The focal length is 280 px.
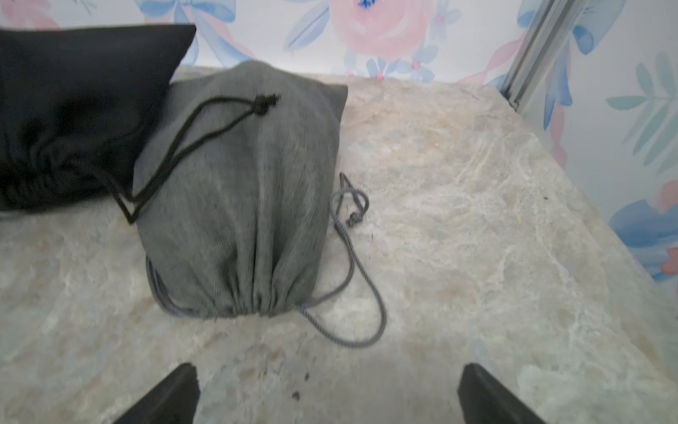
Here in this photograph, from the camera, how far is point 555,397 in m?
0.171

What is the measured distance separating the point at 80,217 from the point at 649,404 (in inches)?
16.62

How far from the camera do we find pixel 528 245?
25.0cm

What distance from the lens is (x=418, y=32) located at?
0.390m

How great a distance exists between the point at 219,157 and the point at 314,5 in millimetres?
293

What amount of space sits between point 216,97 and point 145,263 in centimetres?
12.8

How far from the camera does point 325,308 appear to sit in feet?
0.628

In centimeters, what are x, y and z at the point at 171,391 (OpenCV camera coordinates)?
(-4.9, 4.9, 7.7)

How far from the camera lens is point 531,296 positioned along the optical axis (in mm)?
216

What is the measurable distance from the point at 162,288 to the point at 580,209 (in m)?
0.393

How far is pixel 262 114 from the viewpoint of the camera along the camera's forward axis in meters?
0.211

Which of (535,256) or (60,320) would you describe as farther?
(535,256)

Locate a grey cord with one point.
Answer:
[365, 281]

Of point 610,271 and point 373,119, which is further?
point 373,119

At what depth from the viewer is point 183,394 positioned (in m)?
0.083

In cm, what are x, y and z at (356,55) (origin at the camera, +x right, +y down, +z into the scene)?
(2.4, -20.9, 40.6)

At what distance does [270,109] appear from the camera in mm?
216

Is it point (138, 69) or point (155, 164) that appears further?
point (138, 69)
